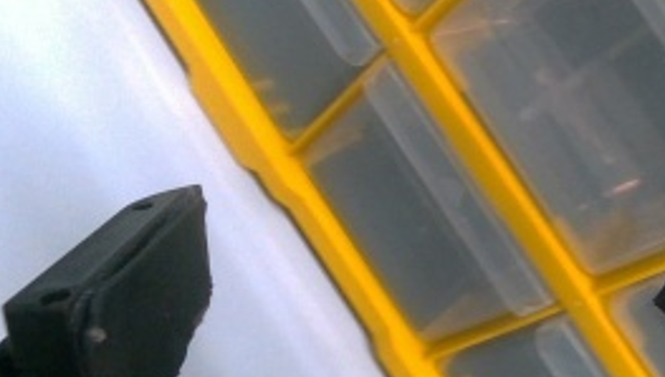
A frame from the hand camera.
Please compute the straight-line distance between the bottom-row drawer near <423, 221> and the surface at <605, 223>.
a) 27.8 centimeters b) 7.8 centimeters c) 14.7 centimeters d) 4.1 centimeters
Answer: b)
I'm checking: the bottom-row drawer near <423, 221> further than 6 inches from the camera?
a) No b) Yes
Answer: b)
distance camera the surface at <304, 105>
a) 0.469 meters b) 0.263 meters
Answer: b)
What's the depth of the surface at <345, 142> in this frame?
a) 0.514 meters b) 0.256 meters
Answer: b)
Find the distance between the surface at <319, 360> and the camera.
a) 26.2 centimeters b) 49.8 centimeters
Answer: a)
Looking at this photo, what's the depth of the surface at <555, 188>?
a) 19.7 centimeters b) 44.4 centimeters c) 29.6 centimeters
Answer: a)
